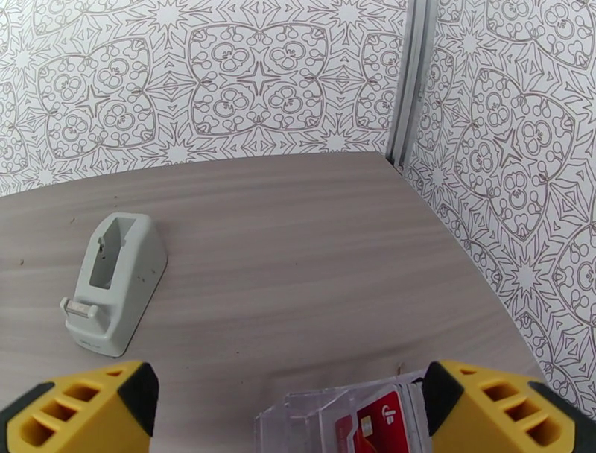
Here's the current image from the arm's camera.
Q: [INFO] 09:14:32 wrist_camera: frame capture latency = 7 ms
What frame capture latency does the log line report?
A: The log line reports a frame capture latency of 7 ms.
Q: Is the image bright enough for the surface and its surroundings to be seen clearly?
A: Yes, the scene is lit well enough for the surface and its surroundings to be seen clearly.
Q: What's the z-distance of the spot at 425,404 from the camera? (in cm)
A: 9 cm
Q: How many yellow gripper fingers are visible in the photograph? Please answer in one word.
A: Two
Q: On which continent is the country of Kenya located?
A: Kenya is located on the continent of Africa.
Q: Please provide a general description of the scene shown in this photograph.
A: The photograph shows a greyish-brown surface with a wood-grain look, bordered by white panels bearing an ornate line pattern. A pale tape dispenser rests on the left, and a clear plastic container with red contents is partly visible at the bottom. Yellow and black gripper fingers extend into the lower corners.
